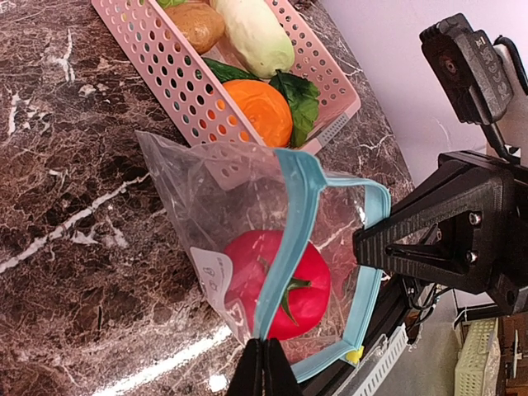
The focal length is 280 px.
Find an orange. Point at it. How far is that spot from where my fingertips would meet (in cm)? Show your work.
Where the fingertips would meet: at (263, 348), depth ≈ 9.2 cm
Orange: at (266, 109), depth ≈ 23.2 cm
Forward = object depth - fingertip depth = 23.2 - 9.2 = 14.0 cm
Right of the fingertips ≈ 0.6 cm
Down from the fingertips ≈ -13.0 cm
Distance = √(forward² + right² + down²) = √(14.0² + 0.6² + (-13.0)²) = 19.1 cm
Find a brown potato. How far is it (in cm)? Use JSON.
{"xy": [200, 24], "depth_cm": 23.3}
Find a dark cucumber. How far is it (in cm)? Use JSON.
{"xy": [224, 72], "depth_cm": 25.6}
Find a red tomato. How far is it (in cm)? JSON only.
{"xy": [252, 252], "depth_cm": 16.9}
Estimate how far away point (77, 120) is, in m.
0.196
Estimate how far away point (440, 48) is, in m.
0.103
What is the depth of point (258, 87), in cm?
22.7
